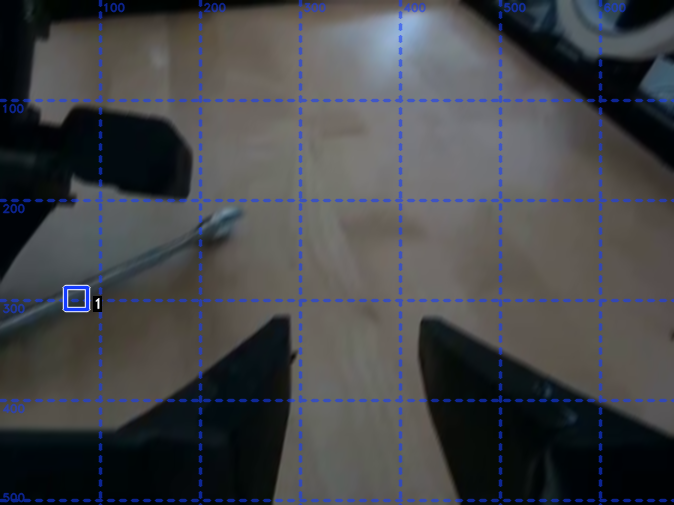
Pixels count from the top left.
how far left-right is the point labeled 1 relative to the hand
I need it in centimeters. Left by 11.7 cm.
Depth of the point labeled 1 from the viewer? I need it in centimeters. 20.7 cm.
